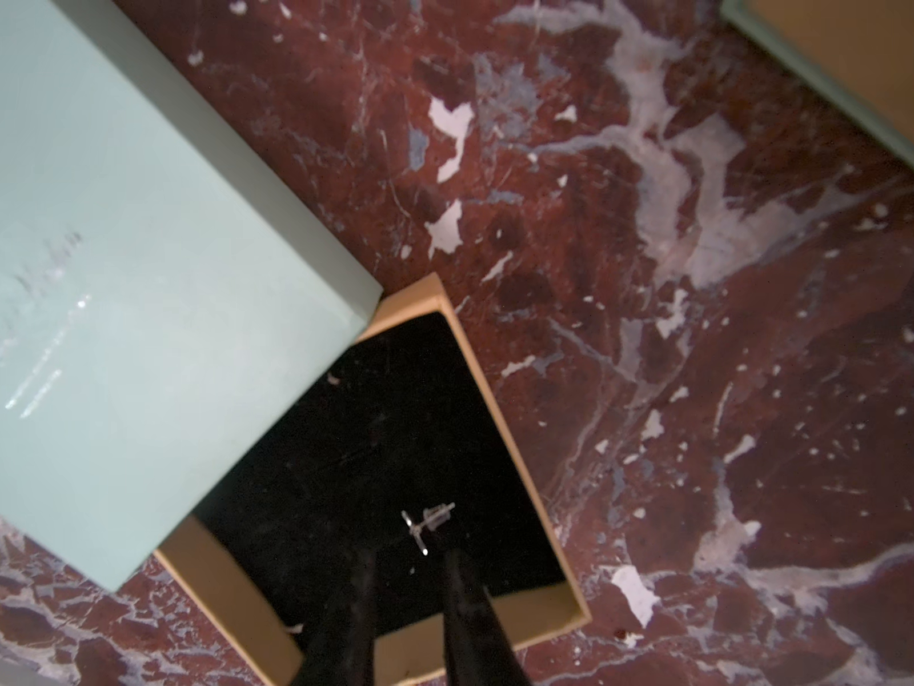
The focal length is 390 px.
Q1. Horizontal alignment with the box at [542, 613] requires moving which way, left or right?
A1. Right.

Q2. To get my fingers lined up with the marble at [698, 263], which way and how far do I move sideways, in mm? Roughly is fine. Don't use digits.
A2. Seventy-six millimetres to the right.

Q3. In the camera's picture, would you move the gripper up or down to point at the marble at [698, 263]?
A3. Up.

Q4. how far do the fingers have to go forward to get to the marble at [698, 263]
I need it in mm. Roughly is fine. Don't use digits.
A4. Thirty-eight millimetres.

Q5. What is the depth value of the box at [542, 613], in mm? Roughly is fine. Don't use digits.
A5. One hundred four millimetres.

